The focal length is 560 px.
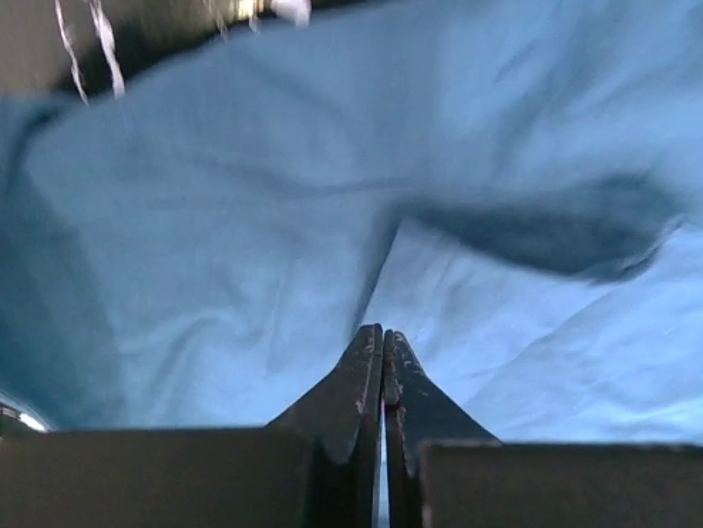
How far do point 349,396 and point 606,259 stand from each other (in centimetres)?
12.9

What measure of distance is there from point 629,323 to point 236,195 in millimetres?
149

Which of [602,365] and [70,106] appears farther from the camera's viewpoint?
[602,365]

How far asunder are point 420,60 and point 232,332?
12.2 cm

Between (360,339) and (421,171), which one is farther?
(421,171)

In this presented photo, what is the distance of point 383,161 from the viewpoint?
171mm

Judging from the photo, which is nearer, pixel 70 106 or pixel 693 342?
pixel 70 106

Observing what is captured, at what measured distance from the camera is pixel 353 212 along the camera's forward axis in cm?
18.2

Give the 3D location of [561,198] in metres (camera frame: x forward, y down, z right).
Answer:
(0.174, -0.021, 0.068)

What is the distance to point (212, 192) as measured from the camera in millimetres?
182

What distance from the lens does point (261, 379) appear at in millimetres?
229

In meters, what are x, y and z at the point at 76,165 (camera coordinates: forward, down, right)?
(0.179, -0.031, -0.086)

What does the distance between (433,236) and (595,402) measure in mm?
108

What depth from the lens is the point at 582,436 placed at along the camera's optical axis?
0.777 ft

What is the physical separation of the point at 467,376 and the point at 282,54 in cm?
13.9

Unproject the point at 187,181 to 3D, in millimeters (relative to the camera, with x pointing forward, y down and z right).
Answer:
(180, -26, -52)

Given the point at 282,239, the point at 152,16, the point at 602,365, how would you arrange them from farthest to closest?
the point at 602,365 → the point at 282,239 → the point at 152,16

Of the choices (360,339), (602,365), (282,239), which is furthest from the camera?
(602,365)

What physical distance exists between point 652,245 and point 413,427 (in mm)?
141

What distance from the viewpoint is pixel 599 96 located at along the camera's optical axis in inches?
6.09

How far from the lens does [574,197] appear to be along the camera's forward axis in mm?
173

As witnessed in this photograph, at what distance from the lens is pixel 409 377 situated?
104 mm

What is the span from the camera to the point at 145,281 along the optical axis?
20.4 cm
